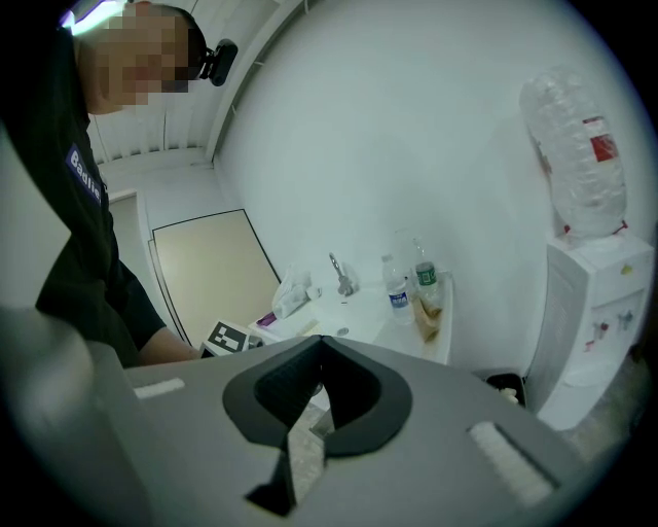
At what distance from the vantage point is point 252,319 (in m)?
1.21

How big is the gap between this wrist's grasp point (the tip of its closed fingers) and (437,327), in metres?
0.40

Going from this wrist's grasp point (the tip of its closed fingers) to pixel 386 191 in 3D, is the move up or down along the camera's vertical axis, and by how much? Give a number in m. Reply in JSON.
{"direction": "up", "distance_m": 0.349}

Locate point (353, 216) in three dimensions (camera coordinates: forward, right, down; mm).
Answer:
(756, 130, -222)

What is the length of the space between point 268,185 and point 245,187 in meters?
0.44

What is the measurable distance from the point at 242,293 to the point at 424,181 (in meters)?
1.45

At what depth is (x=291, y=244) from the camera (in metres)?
1.15

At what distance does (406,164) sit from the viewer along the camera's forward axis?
52.0 cm

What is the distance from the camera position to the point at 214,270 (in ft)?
3.79

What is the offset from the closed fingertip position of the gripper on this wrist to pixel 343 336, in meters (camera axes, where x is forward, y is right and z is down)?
(0.628, 0.091, 0.326)

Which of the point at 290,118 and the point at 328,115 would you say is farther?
the point at 290,118

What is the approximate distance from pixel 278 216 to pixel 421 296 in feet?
3.52

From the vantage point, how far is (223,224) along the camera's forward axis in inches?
51.98

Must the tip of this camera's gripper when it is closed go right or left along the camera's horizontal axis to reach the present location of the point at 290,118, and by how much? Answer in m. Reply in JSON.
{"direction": "left", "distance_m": 0.225}

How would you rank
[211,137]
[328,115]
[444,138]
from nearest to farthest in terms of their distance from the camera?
[444,138], [328,115], [211,137]

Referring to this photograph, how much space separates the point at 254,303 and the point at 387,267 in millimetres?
1216

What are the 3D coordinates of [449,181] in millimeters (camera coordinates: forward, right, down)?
(444, 447, -289)

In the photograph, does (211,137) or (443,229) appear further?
(211,137)

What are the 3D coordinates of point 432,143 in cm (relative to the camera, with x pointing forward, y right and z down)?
(42.9, 39.0, -43.5)

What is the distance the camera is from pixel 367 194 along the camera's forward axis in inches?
26.33

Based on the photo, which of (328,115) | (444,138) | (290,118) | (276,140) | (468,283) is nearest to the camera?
(444,138)

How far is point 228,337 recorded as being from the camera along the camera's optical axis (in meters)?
0.20

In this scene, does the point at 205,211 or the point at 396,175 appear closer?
the point at 396,175

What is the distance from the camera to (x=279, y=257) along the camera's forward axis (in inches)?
52.46

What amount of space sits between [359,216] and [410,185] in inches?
10.78

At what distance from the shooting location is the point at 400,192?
1.893ft

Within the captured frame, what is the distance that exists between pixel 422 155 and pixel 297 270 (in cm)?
97.9
